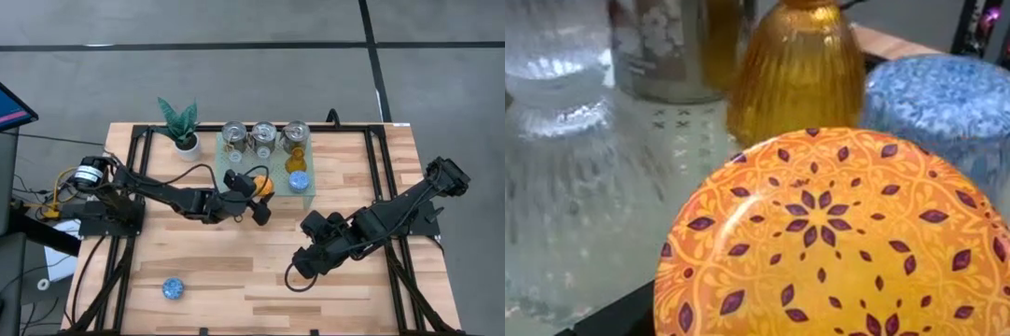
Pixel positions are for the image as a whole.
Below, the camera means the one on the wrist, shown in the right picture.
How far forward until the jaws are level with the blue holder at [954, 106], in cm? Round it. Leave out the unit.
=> 6
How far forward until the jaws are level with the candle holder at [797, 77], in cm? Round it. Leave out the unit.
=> 10
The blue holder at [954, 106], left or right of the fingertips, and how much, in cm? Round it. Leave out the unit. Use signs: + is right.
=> 5
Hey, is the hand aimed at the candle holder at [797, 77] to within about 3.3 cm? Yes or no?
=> no
